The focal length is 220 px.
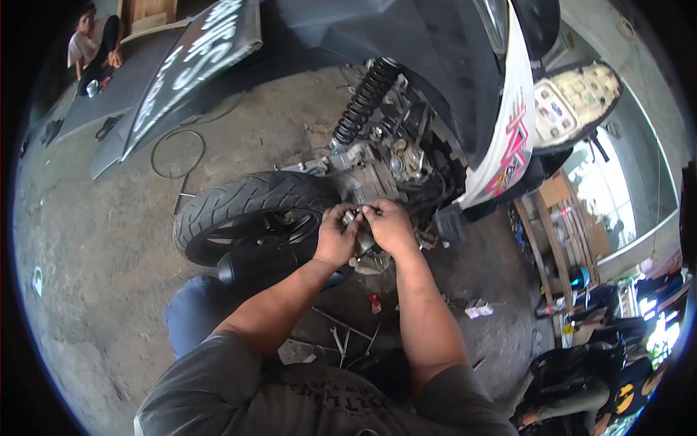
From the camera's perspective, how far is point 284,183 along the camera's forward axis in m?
0.41

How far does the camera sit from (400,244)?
0.38 meters

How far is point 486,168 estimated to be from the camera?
296 mm

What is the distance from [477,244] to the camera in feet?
4.44

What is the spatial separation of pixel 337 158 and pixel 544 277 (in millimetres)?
1982

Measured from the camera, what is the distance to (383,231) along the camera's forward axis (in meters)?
0.39

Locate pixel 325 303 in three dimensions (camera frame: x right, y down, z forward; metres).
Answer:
(-0.119, 0.325, 0.809)

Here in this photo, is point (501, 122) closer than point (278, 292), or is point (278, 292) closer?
point (501, 122)

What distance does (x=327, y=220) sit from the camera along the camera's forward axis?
0.43 meters

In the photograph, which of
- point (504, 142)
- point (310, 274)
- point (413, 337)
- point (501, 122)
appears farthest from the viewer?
point (310, 274)

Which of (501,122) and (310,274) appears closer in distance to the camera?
(501,122)

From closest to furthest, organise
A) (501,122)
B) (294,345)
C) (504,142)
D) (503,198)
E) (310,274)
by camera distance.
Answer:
(501,122), (504,142), (310,274), (294,345), (503,198)

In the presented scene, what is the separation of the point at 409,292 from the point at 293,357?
1.948 ft

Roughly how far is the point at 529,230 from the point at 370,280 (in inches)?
62.67

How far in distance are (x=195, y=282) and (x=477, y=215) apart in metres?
1.01

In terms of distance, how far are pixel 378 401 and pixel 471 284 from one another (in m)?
1.18

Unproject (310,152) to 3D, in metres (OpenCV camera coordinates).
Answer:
(-0.232, -0.331, 1.067)

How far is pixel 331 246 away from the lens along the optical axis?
0.41 metres

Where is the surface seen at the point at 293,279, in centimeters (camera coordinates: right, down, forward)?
(-10.8, 10.5, 36.6)

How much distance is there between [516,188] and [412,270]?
0.73 metres

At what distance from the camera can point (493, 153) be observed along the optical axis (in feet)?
0.85

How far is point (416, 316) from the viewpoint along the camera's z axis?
0.34 metres
